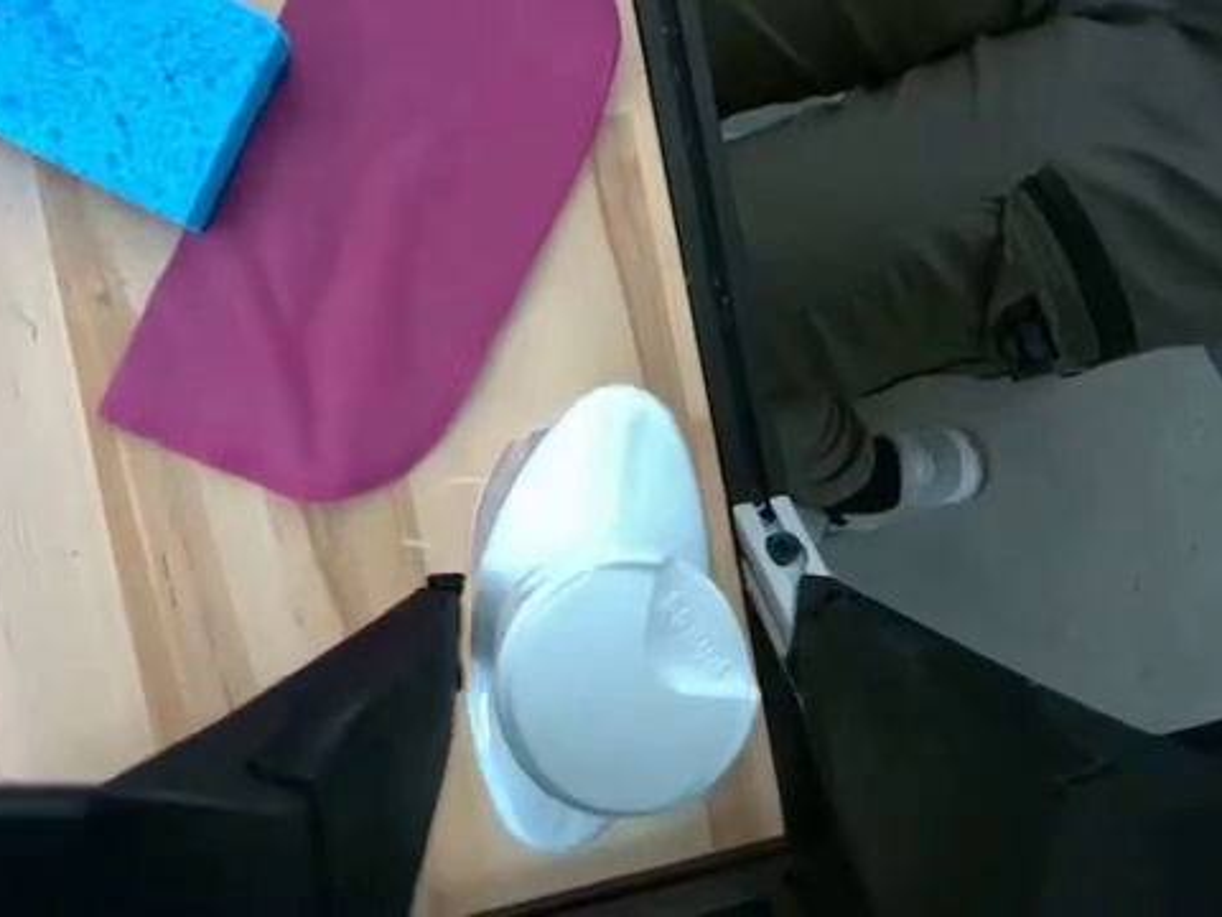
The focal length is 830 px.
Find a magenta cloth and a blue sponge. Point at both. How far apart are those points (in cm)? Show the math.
Magenta cloth: at (329, 309), depth ≈ 24.4 cm
Blue sponge: at (120, 85), depth ≈ 22.0 cm
Gap across the image ≈ 7.5 cm
Depth gap = 24.4 - 22.0 = 2.4 cm
Total distance = √(gap across the image² + depth gap²) = √(7.5² + 2.4²) = 7.9 cm
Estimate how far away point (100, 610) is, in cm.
24.2
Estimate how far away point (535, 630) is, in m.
0.085
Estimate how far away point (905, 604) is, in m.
1.111
